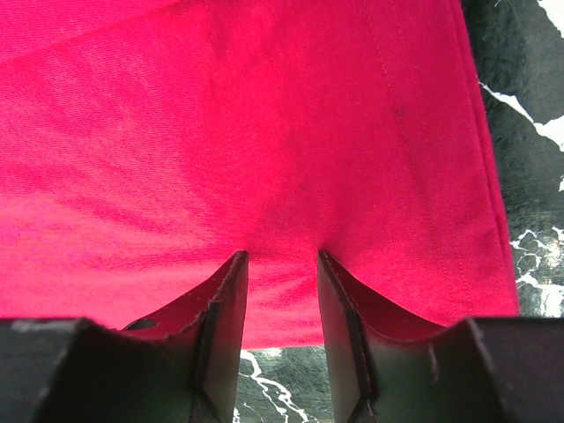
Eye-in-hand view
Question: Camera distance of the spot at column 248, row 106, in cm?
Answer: 11.7 cm.

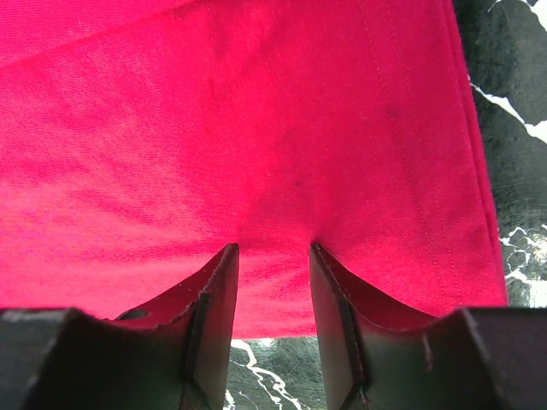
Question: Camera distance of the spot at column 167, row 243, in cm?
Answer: 16.2 cm.

